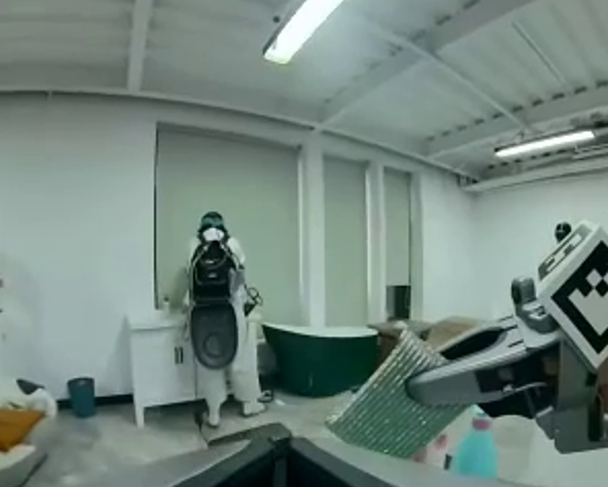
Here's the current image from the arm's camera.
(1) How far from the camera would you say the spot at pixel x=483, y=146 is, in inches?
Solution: 157.6 in
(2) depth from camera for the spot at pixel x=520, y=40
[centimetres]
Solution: 200.3 cm
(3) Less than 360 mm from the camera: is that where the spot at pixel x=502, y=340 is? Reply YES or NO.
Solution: YES
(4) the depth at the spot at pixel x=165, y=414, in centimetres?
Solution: 208.3 cm
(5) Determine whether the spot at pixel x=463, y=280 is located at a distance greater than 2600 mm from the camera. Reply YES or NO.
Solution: YES
